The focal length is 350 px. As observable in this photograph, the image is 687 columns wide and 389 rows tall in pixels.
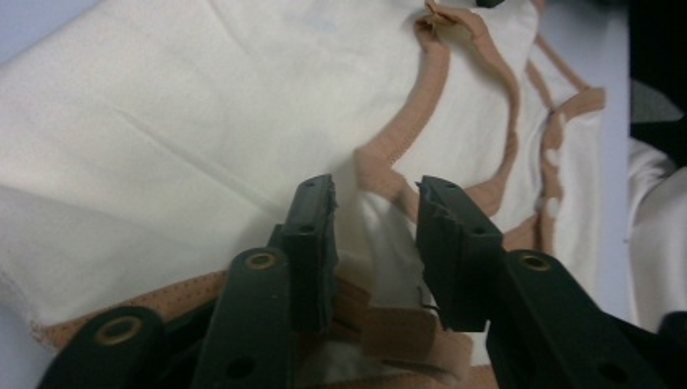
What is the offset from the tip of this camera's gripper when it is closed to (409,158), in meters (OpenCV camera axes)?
(0.015, -0.020, 0.021)

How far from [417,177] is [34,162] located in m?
0.12

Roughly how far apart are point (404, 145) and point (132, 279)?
10.0 cm

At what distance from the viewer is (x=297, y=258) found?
0.07 meters

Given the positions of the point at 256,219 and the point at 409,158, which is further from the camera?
the point at 409,158

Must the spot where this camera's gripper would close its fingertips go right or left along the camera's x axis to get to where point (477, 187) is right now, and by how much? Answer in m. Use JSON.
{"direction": "right", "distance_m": 0.042}

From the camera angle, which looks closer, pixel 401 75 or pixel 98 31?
pixel 98 31

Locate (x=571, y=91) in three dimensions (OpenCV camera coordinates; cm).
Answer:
(13.1, -5.8, 19.8)

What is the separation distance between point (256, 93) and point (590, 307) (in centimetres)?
12.2

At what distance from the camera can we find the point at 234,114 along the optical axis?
128 millimetres

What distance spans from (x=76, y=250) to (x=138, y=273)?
0.02m

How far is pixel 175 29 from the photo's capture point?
13.8 centimetres

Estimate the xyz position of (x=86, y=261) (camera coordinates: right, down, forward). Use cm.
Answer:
(-7.0, 1.8, 9.5)

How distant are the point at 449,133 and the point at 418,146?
22 millimetres

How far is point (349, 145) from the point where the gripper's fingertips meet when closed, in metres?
0.04

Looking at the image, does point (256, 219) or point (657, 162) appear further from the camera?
point (657, 162)

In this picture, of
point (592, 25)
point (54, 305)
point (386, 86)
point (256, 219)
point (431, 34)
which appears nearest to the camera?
point (54, 305)

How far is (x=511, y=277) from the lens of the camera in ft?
0.21

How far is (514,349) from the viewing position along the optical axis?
6.2 cm

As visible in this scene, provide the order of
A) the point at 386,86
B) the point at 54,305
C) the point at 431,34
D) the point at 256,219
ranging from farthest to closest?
the point at 431,34
the point at 386,86
the point at 256,219
the point at 54,305

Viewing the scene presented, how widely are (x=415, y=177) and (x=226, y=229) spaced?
6.8 centimetres

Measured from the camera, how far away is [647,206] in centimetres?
22.6

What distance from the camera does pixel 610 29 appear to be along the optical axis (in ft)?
0.83

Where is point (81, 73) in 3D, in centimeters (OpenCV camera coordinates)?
(-8.9, -4.1, 11.9)

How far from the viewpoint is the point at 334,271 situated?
9.3 centimetres

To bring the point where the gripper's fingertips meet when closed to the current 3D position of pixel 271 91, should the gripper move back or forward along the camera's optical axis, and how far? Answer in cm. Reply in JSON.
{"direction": "forward", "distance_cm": 2.5}

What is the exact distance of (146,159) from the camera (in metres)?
0.11
